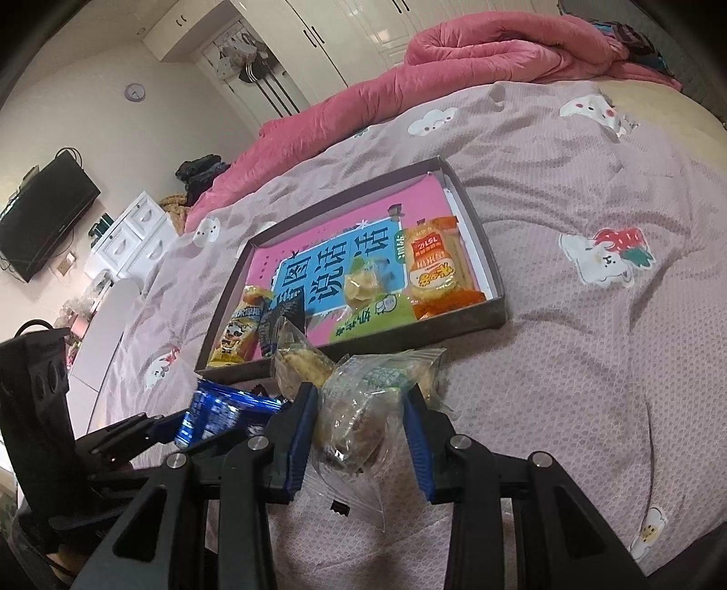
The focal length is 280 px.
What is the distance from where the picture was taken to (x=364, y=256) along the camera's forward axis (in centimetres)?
28.2

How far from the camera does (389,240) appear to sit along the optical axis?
0.914 feet

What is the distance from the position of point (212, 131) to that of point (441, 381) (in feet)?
10.645

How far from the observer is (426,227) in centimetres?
22.2

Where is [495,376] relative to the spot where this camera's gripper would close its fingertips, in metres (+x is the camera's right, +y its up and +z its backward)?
(0.082, 0.000, -0.026)

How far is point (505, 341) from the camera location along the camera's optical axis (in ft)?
0.534

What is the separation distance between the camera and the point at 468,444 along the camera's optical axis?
7.2 cm

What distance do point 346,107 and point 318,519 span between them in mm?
815

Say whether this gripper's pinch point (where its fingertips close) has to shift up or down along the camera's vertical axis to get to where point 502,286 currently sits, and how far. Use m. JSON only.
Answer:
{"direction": "up", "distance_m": 0.055}

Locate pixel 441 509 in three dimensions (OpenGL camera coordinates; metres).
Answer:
(0.044, -0.106, -0.122)

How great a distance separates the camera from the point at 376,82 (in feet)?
1.794

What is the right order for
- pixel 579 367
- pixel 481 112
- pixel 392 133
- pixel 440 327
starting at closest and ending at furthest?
pixel 579 367 < pixel 440 327 < pixel 481 112 < pixel 392 133

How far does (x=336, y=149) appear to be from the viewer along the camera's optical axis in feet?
1.624

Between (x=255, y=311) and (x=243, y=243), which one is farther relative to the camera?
(x=243, y=243)

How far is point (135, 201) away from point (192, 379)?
1625mm

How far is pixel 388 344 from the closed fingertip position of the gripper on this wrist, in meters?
0.067

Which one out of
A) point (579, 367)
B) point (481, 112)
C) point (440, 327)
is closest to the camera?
point (579, 367)

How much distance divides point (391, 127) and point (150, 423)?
0.543 metres

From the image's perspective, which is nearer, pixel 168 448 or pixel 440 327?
pixel 440 327

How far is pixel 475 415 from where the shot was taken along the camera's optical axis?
147mm

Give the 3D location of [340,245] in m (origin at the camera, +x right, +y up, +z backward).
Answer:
(-0.024, 0.083, -0.315)

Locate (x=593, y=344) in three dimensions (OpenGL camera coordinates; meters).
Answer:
(0.139, -0.016, -0.123)

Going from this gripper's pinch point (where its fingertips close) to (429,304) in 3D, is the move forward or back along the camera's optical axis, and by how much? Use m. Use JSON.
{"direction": "forward", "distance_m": 0.056}

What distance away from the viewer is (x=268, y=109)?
8.242ft

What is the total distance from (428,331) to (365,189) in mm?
233

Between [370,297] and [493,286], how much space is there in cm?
9.2
